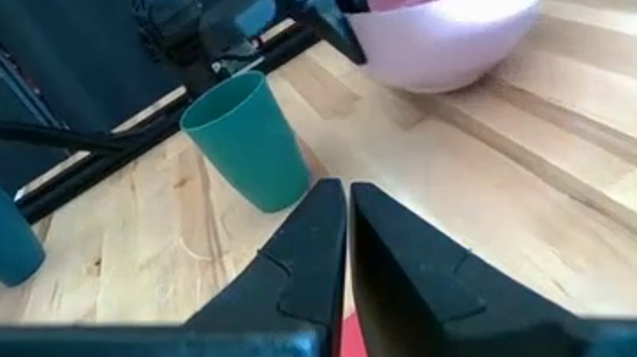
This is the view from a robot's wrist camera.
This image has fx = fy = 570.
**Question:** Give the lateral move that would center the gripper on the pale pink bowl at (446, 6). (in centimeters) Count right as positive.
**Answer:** +10.1

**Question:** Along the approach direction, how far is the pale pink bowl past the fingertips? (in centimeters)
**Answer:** 32.7

